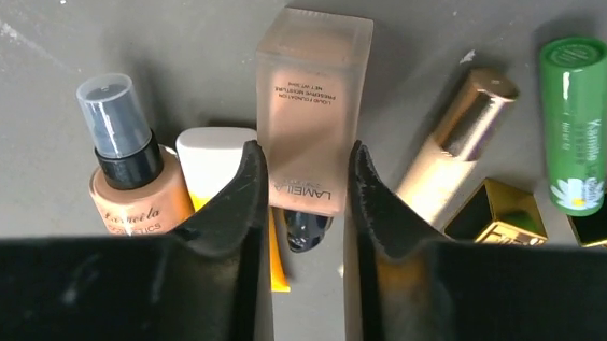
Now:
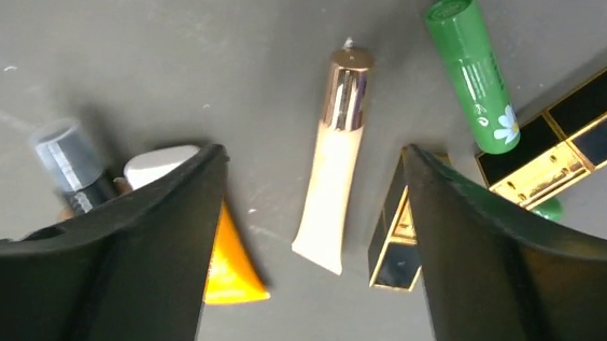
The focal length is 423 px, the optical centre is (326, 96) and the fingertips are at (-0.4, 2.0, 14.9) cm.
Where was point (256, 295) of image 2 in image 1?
[280, 287]
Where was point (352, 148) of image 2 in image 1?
[458, 179]
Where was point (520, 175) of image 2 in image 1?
out of view
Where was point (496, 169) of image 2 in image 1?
[592, 229]
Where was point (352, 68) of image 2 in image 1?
[493, 94]
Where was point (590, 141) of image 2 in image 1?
out of view
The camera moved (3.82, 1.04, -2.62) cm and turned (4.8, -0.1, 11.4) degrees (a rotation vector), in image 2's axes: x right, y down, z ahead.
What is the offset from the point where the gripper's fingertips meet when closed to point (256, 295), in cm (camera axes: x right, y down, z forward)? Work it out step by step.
Same point in image 1: (280, 287)
Lens distortion: small
Corrected for the turn = (280, 287) rotated by (-4.8, 0.1, -11.4) degrees = (323, 337)
Disparity in x = 323 - 256 = 67 px
Pixels from centre = 323 - 326 = -3 px
Depth = (focal length * move right - pixels from centre * move ahead) / disparity = (423 * 3.82 - (-3) * (-2.62)) / 67 = (1615.86 - 7.86) / 67 = 1608 / 67 = 24.0 cm
Right of the camera = (x - centre x) * depth / focal length = (256 - 326) * 24.0 / 423 = -4.0 cm
Down from the camera = (y - centre y) * depth / focal length = (295 - 96) * 24.0 / 423 = 11.3 cm
From the fingertips = (right, down, depth) - fingertips = (-4.0, 11.3, 24.0) - (-0.4, 2.0, 14.9) = (-3.6, 9.3, 9.1) cm
Would the fingertips close on that exact spot? no
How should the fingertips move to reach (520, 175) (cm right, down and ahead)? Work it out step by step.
Same point in image 1: out of view, so can't triangulate
Estimated depth ≈ 17.8 cm
Right of the camera ≈ 8.3 cm
Down from the camera ≈ 3.4 cm
From the fingertips = (right, down, depth) - fingertips = (8.3, 3.4, 17.8) - (-0.4, 2.0, 14.9) = (8.7, 1.4, 2.9) cm
Would the fingertips close on that exact spot? no
